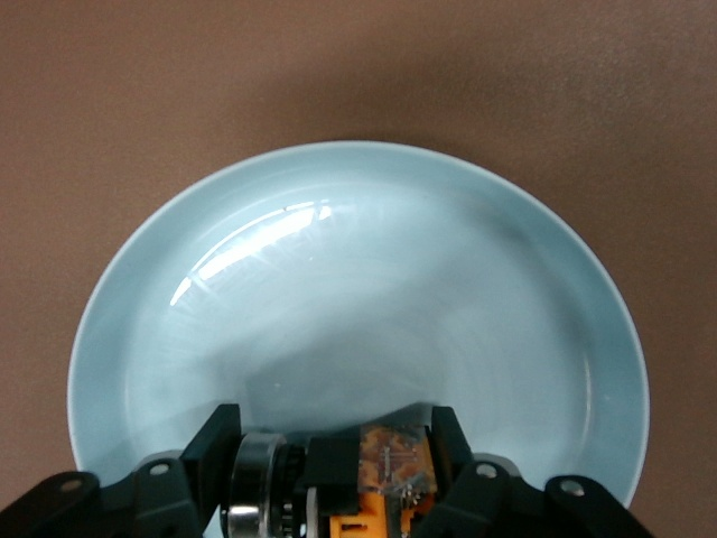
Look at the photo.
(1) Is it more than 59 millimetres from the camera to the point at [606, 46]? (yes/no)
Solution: yes
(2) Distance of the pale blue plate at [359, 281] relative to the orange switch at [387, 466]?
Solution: Roughly 56 millimetres.
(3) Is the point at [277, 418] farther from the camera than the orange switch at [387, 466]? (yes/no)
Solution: yes
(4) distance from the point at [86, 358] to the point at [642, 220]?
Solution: Just about 182 millimetres.
